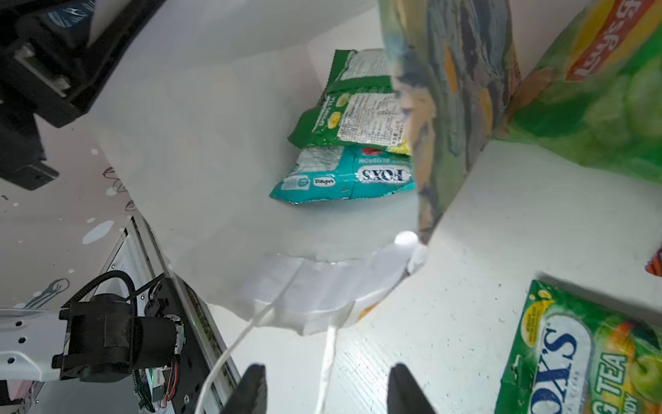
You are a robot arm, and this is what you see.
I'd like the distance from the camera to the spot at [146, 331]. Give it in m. About 0.456 m
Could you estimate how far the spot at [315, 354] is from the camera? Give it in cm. About 37.1 cm
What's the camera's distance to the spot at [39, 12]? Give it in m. About 0.132 m
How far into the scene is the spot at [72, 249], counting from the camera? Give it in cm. About 67.6 cm
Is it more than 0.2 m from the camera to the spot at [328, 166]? Yes
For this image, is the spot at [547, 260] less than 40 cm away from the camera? Yes
